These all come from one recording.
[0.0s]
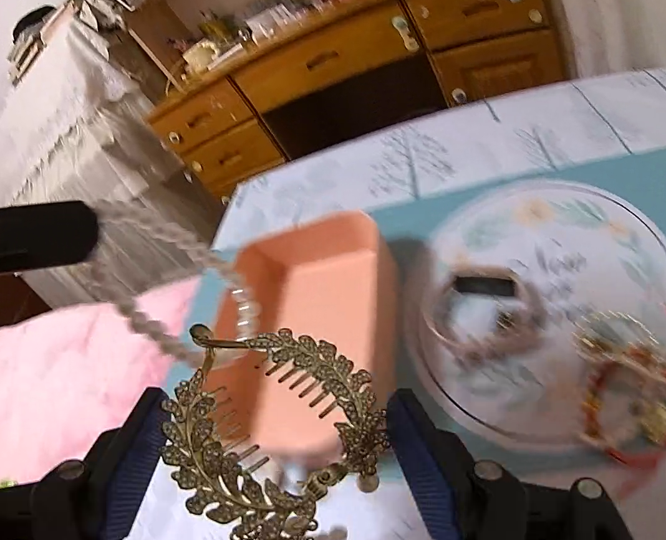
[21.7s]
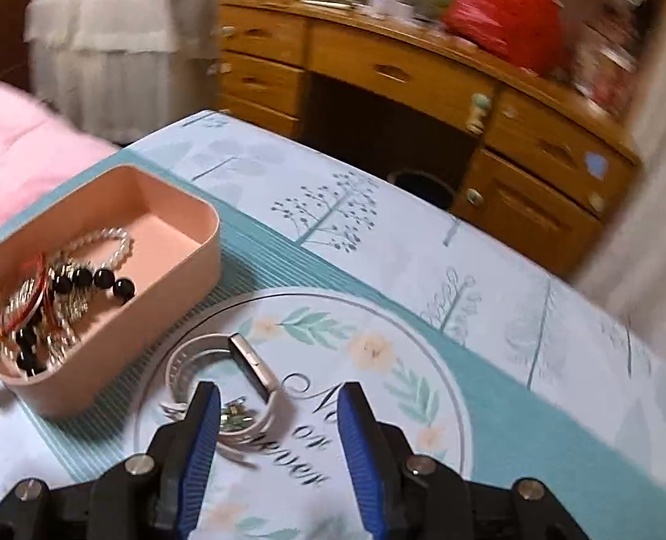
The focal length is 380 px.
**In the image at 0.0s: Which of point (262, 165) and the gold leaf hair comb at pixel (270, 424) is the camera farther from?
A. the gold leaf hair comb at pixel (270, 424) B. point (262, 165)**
B.

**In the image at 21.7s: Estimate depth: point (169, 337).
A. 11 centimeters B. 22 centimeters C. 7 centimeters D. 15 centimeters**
B.

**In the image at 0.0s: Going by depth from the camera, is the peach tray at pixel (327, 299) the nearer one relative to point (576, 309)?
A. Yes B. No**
B.

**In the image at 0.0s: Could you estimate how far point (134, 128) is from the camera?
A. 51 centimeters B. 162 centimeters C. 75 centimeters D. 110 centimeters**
D.

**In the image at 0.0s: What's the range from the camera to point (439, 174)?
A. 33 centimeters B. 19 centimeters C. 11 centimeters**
A.

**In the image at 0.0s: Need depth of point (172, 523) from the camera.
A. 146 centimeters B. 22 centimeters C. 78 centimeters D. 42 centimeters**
B.

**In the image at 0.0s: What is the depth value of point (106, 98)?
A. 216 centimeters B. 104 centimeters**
B.

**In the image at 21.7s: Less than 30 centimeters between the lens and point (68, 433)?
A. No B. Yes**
B.

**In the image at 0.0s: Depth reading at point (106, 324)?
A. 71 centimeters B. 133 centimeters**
A.

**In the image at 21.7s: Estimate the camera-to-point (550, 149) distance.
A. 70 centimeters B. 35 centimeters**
A.

